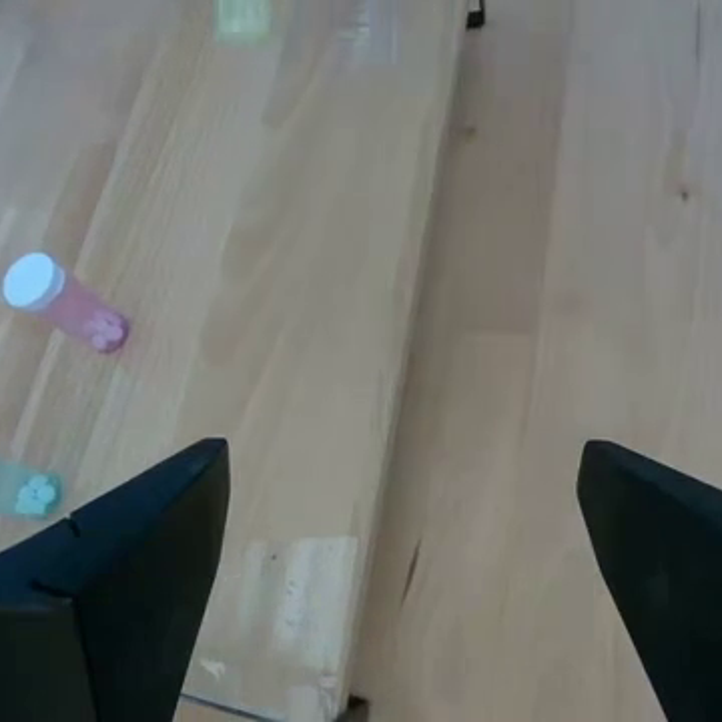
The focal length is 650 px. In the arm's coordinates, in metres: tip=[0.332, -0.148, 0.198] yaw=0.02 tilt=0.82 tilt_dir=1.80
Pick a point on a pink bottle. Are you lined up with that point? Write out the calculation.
Pink bottle: at (45, 291)
Where the gripper would land if lowered straight down: (468, 602)
Offset right in the picture ≈ -0.167 m
Offset up in the picture ≈ 0.123 m
Picture right, in the arm's axes = (cos(yaw), sin(yaw)) = (cos(0.02), sin(0.02)) = (1.000, 0.020)
Picture up, in the arm's axes = (-sin(yaw), cos(yaw)) = (-0.020, 1.000)
Move = offset right · picture right + offset up · picture up = -0.167 · (1.000, 0.020) + 0.123 · (-0.020, 1.000) = (-0.169, 0.120) m
New position = tip + move = (0.332, -0.148) + (-0.169, 0.120) = (0.163, -0.028) m
Length of the move = √((-0.169)² + 0.120²) = 0.207 m
Lined up (within 0.02 m)? 0.207 ≥ 0.02, so no
